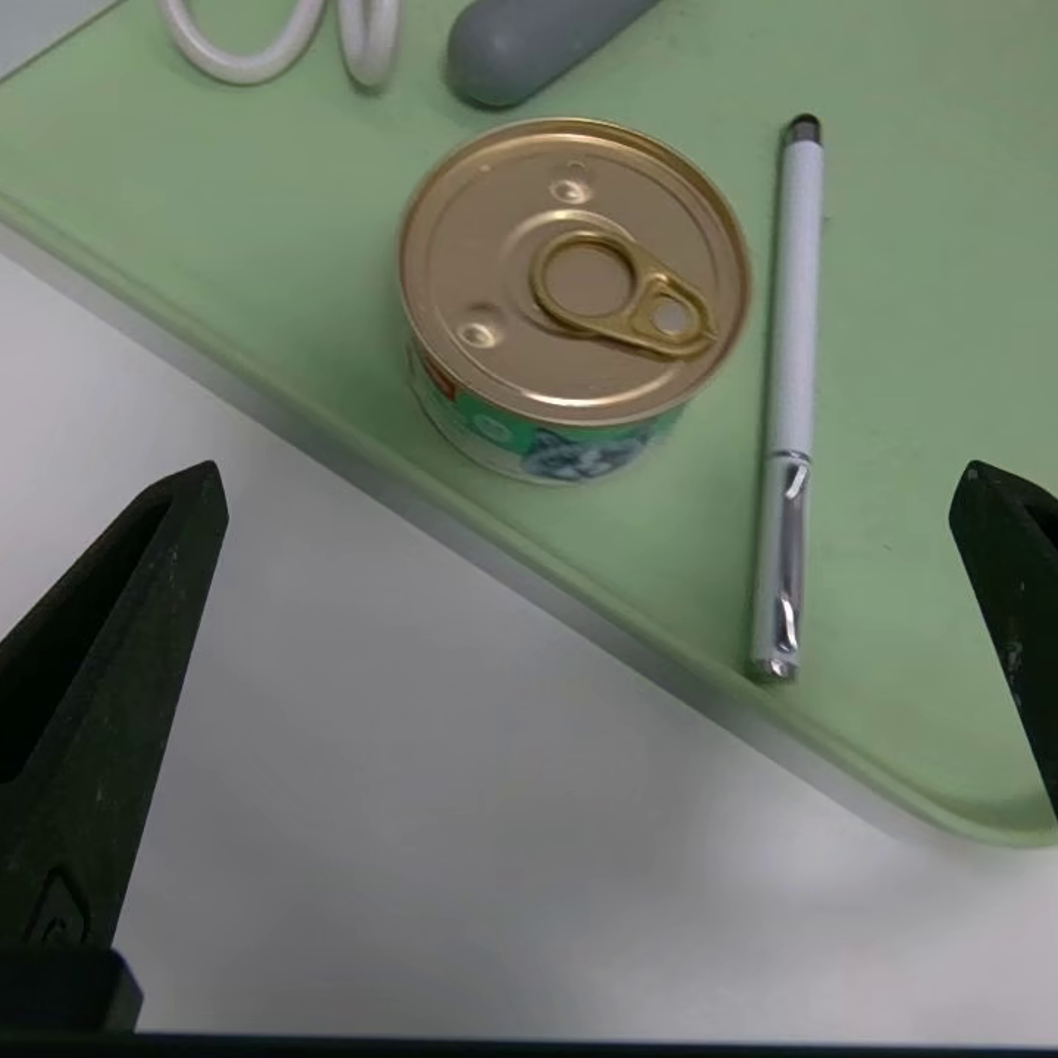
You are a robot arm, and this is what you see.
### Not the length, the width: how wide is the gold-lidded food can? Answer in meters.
0.064

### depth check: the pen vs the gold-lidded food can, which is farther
pen

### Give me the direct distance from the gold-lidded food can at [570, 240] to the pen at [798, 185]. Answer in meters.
0.076

